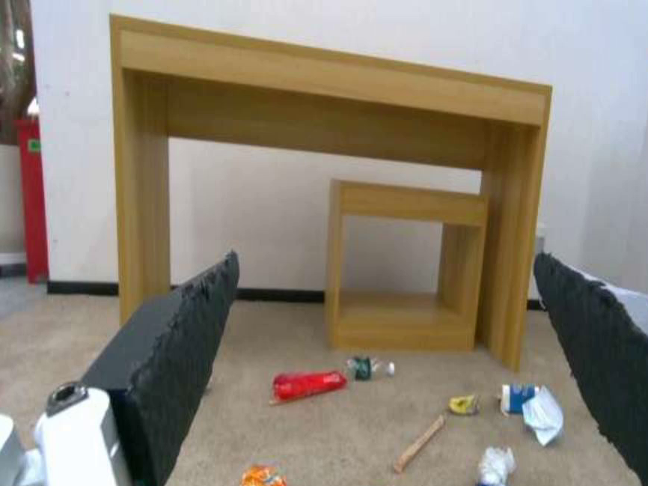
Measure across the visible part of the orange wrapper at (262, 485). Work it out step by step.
Real size ≈ 8.5 cm
Edge pixels: (241, 485), (286, 485)
Apparent size = 286 − 241 = 45 px
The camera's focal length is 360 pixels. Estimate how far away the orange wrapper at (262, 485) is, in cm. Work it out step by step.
Distance = focal length × real size ÷ apparent size = 360 × 8.5 ÷ 45 = 68.0 cm
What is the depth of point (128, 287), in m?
1.055
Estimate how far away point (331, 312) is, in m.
1.402
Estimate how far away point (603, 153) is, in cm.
198.6
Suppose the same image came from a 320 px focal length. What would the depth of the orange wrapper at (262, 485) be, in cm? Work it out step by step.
Distance = focal length × real size ÷ apparent size = 320 × 8.5 ÷ 45 = 60.4 cm
